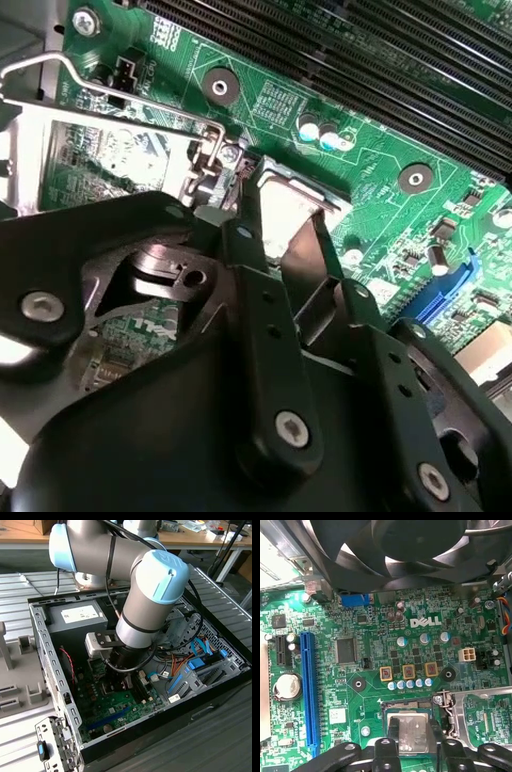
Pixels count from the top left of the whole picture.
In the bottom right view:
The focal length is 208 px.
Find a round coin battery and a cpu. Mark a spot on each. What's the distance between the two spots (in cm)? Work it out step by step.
Round coin battery: at (286, 686), depth ≈ 16.4 cm
Cpu: at (410, 730), depth ≈ 15.7 cm
Offset in the image plane ≈ 10.3 cm
Depth offset = 16.4 - 15.7 = 0.7 cm
Straight-line distance = sqrt(offset in the image plane^2 + depth offset^2) = sqrt(10.3^2 + 0.7^2) = 10.3 cm
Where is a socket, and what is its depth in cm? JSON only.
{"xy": [407, 705], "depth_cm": 16.5}
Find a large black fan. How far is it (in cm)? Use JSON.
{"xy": [404, 546], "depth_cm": 8.5}
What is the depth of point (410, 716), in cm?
15.9
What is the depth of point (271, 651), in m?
0.173
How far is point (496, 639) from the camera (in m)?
0.173
